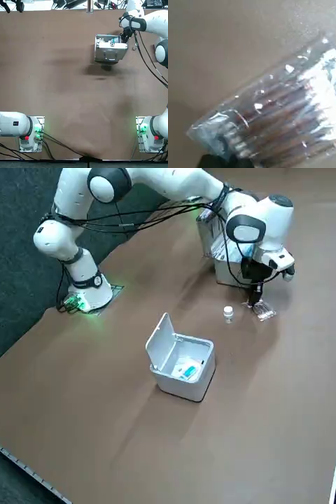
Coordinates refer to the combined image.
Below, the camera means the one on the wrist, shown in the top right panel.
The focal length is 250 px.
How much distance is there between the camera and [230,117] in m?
0.157

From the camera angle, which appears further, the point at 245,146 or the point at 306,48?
the point at 245,146

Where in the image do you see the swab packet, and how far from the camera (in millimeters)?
[294,109], 156 millimeters

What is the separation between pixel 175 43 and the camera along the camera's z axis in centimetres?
14.1

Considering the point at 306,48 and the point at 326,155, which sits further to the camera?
the point at 326,155

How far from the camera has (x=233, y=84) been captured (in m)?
0.150

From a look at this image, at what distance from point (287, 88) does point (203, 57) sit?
0.054 metres

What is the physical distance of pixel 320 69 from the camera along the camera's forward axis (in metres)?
0.149

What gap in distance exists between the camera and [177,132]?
0.158 metres

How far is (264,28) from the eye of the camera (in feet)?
0.463

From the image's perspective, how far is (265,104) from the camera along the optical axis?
0.508 feet

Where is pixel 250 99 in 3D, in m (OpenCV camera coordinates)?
(-0.001, 0.010, 0.153)

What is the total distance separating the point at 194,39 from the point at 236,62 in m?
0.028

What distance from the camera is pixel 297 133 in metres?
0.161

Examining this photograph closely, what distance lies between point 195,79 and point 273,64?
0.048 meters

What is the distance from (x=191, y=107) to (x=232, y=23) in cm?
5.8

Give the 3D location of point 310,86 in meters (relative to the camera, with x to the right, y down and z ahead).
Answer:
(0.036, 0.002, 0.151)
